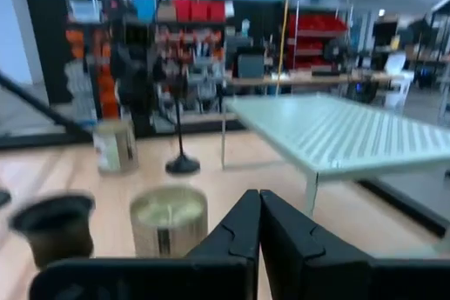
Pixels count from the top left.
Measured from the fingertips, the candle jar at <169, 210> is 202 millimeters away.
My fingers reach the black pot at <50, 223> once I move 89 millimeters to the left, 17 millimeters down and 9 millimeters forward.
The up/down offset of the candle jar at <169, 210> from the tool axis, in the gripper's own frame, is 103 millimeters down.
